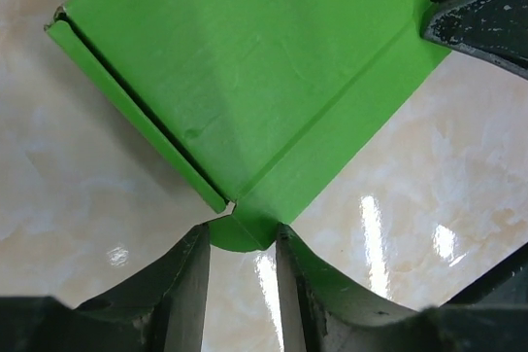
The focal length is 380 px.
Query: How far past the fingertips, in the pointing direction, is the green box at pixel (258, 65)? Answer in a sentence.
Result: Along the tool axis, the green box at pixel (258, 65) sits beyond the tool tip by 0.029 meters.
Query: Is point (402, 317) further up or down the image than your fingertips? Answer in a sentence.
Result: In the image, point (402, 317) appears further down.
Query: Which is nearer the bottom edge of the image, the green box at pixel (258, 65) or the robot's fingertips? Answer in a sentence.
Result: The robot's fingertips are nearer the bottom of the image than the green box at pixel (258, 65).
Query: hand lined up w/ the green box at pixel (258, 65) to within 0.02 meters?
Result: no
